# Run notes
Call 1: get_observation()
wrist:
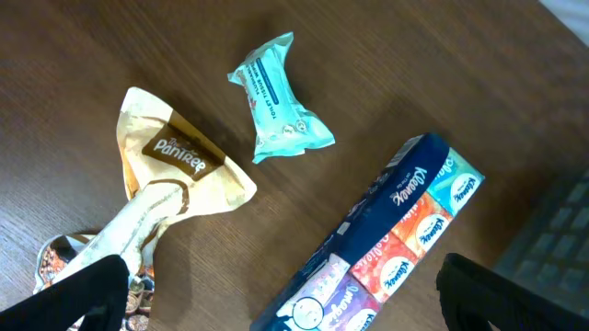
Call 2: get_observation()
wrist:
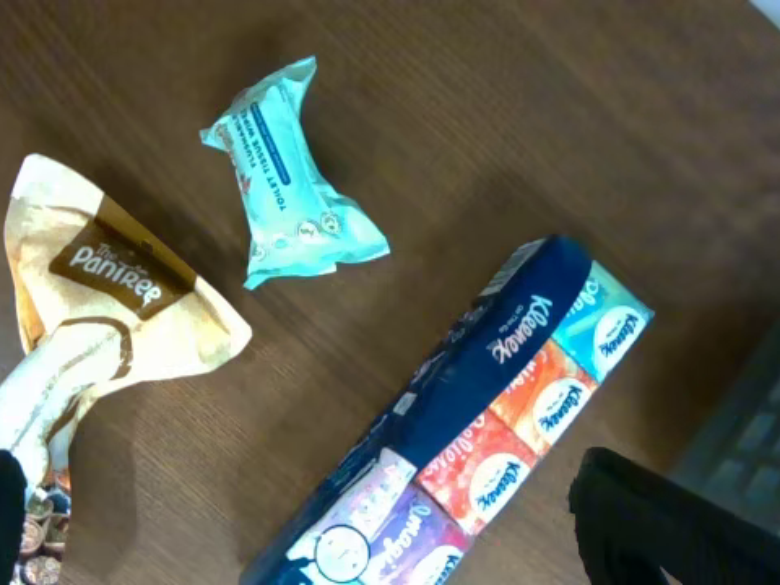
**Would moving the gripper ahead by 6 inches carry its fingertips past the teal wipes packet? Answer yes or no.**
No

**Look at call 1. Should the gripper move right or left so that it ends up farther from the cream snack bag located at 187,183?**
right

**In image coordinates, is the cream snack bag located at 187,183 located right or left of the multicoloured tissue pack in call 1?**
left

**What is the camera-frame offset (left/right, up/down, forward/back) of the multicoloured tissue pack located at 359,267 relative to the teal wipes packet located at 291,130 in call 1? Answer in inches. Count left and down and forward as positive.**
[-2.4, +4.9, -0.7]

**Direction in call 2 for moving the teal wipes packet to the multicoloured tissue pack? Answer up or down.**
down

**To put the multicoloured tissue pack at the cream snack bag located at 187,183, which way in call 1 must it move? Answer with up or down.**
up

